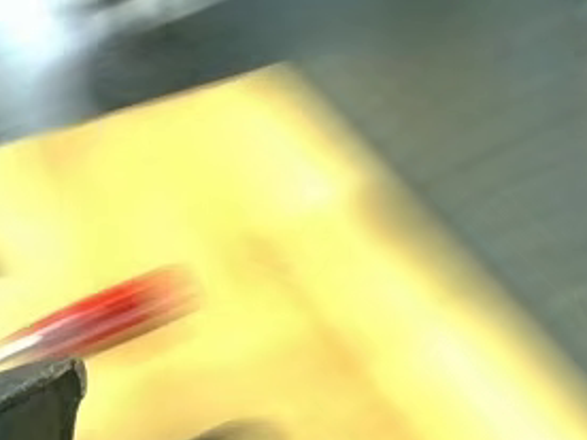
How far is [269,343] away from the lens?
0.422 metres

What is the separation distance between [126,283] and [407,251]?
0.157m

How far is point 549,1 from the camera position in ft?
1.083

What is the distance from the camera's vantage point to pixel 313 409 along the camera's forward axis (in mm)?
387

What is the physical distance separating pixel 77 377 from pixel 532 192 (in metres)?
0.305

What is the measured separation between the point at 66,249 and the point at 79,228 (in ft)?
0.073

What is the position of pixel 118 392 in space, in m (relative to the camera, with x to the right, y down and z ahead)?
(-0.083, 0.082, 0.399)

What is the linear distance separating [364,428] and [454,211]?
12.9 cm

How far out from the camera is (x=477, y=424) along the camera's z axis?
37.6 centimetres

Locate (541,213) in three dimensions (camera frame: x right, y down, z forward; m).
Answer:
(0.110, -0.003, 0.374)

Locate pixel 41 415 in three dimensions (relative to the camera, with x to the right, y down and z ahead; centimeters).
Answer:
(-2.7, 2.1, 8.8)

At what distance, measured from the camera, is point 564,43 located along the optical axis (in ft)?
1.078

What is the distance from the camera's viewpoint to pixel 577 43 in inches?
12.69

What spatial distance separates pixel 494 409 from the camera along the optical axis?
38.2cm

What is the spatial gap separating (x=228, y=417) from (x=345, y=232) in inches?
5.89

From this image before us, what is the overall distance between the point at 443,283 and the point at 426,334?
0.134 feet

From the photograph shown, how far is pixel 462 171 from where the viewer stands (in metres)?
0.425

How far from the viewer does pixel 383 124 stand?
1.609 feet
